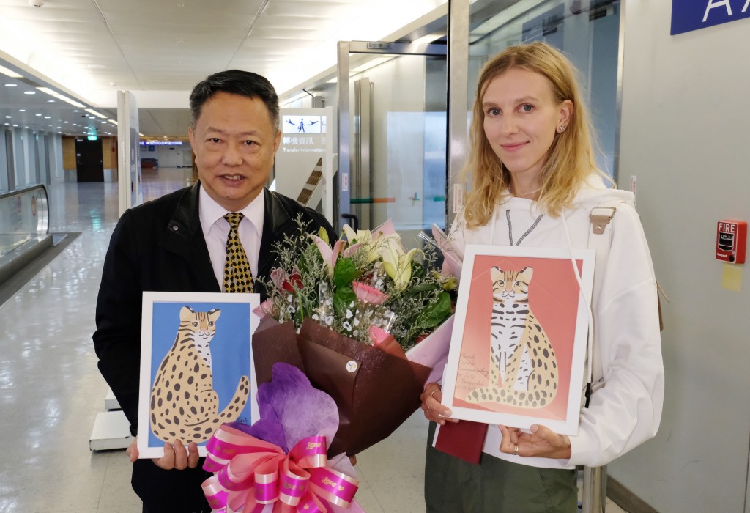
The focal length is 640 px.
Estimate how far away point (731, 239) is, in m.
2.643
